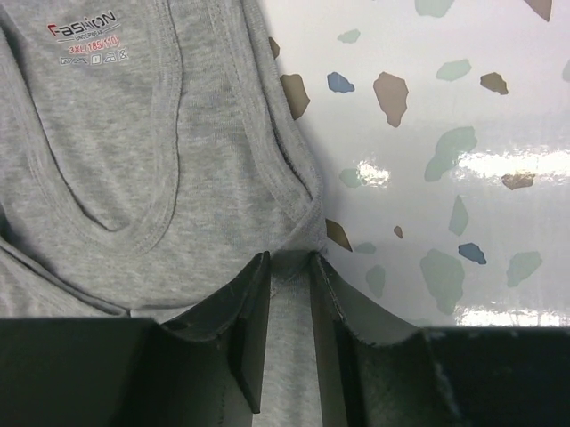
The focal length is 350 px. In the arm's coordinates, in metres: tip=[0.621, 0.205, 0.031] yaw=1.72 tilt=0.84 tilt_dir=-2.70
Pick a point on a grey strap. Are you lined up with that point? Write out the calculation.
Grey strap: pixel (293, 213)
Going straight down, the gripper lands at: (291, 259)
Gap right in the picture ≈ 0.001 m
Gap up in the picture ≈ 0.020 m
Picture right, in the arm's axes = (cos(yaw), sin(yaw)) = (cos(1.72), sin(1.72)) = (-0.149, 0.989)
Picture up, in the arm's axes = (-sin(yaw), cos(yaw)) = (-0.989, -0.149)
Move = gap right · picture right + gap up · picture up = 0.001 · (-0.149, 0.989) + 0.020 · (-0.989, -0.149) = (-0.020, -0.002) m
New position = tip + move = (0.621, 0.205) + (-0.020, -0.002) = (0.601, 0.203) m
Distance to move = √((-0.020)² + (-0.002)²) = 0.02010 m
Lined up (within 0.02 m)? 0.02010 ≥ 0.02, so no
